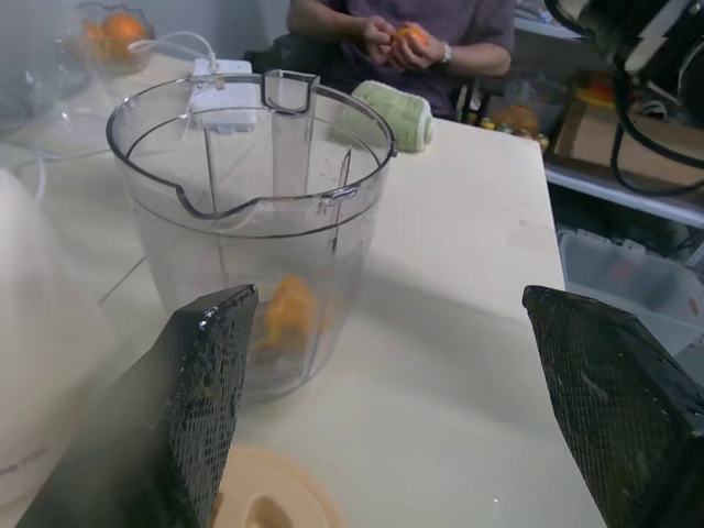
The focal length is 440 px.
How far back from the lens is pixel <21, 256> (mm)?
183 mm
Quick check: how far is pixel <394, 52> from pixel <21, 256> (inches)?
33.2 in
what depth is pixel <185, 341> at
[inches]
2.6 in
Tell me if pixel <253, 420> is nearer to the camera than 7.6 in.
no
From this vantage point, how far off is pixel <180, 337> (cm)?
6.6 cm
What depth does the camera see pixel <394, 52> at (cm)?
87.7 cm
